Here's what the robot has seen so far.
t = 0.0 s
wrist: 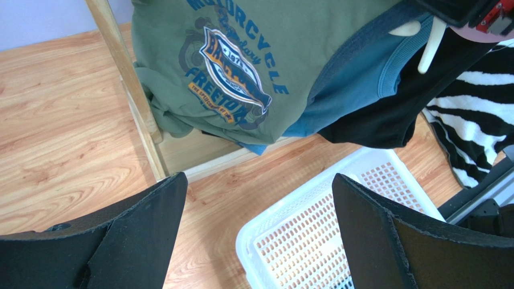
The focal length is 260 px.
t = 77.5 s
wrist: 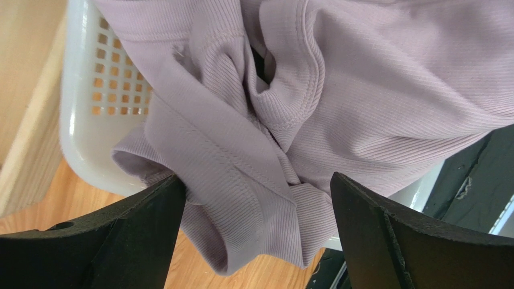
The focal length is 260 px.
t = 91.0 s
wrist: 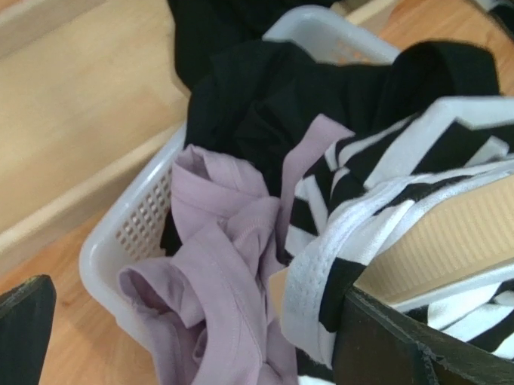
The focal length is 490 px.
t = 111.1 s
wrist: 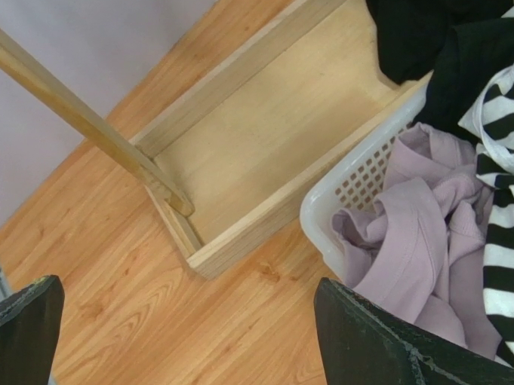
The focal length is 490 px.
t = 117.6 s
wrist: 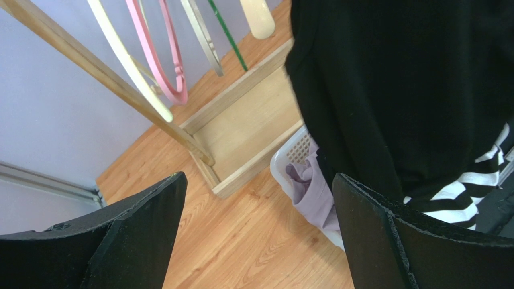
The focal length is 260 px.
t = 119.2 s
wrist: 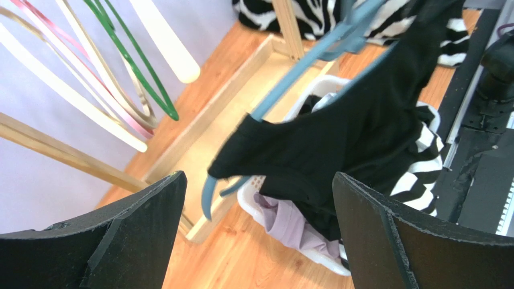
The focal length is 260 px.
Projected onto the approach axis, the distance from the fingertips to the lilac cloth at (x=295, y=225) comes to 0.095 m.
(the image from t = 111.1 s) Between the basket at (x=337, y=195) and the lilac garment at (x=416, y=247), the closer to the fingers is the lilac garment.
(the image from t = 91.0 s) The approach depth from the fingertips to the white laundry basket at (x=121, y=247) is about 0.182 m.
